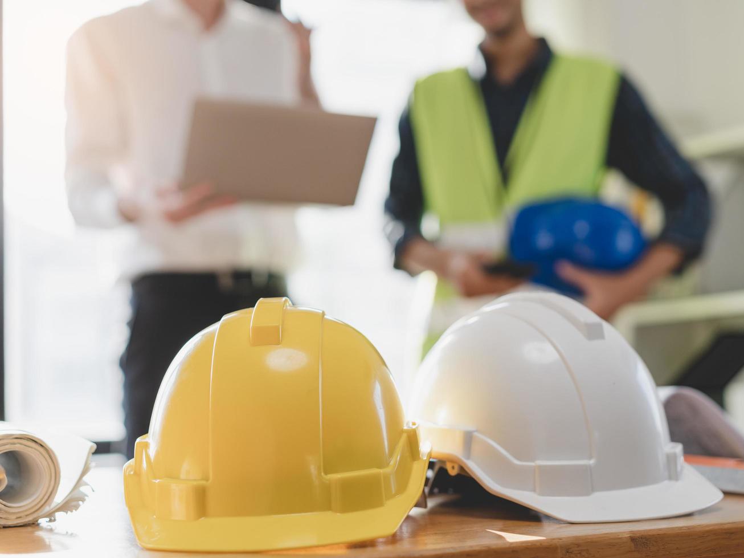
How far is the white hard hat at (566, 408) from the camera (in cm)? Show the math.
Opposite edges: (417, 371), (722, 495)
Actual size ≈ 33.4 cm
Size in pixels = √((722 - 417)² + (495 - 371)²) = 329 px
Focal length ≈ 1760 px
Distance from the camera = focal length × actual size / size in pixels = 1760 × 33.4 / 329 = 178.7 cm
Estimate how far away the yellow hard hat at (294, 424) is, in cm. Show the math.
Opposite edges: (123, 466), (427, 466)
Actual size ≈ 28.8 cm
Size in pixels = 427 - 123 = 304 px
Distance from the camera = focal length × actual size / size in pixels = 1760 × 28.8 / 304 = 166.7 cm
